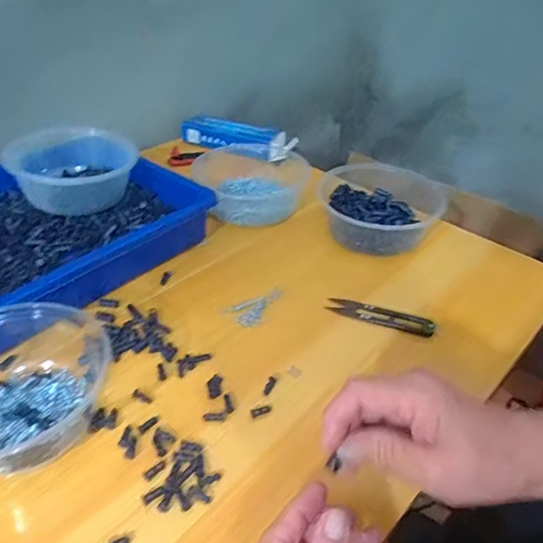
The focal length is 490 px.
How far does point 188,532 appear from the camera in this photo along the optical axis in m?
0.305

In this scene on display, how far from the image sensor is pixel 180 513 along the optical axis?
318 millimetres

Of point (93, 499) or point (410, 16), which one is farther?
point (410, 16)

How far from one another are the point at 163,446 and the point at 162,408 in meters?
0.033

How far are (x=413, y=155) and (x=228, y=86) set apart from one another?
1.557 feet

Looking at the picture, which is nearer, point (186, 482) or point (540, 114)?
point (186, 482)

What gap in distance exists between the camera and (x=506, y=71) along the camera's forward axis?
0.686 m

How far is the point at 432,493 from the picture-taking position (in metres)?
0.248

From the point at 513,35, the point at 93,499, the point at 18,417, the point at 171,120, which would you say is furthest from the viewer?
the point at 171,120

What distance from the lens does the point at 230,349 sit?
16.91 inches

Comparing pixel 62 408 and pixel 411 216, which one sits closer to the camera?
pixel 62 408

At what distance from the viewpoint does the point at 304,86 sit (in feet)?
3.545

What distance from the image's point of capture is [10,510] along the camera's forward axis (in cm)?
31.4

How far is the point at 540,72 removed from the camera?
0.622 meters

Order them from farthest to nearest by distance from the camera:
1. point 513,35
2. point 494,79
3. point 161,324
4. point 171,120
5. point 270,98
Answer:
point 171,120 → point 270,98 → point 494,79 → point 513,35 → point 161,324

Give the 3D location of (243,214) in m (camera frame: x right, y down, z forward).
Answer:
(-0.033, -0.067, 0.576)

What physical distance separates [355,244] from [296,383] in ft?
0.688

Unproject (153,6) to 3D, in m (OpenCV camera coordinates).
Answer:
(-0.263, -0.590, 1.082)

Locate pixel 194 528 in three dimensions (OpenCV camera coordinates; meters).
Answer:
(-0.049, 0.162, 0.306)

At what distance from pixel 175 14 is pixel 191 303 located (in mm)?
853

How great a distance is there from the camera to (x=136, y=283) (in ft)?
1.644

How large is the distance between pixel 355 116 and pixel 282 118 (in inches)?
7.91

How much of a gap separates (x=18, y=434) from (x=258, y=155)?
19.51 inches
